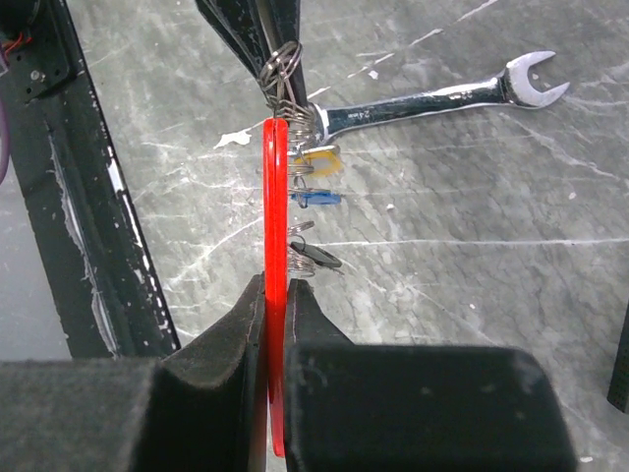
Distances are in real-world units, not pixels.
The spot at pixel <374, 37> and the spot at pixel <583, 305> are 10.3 inches apart.
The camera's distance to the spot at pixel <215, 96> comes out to 15.4 inches.
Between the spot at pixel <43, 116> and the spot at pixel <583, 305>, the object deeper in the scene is the spot at pixel <43, 116>.
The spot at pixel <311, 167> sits 14.0 inches from the camera.
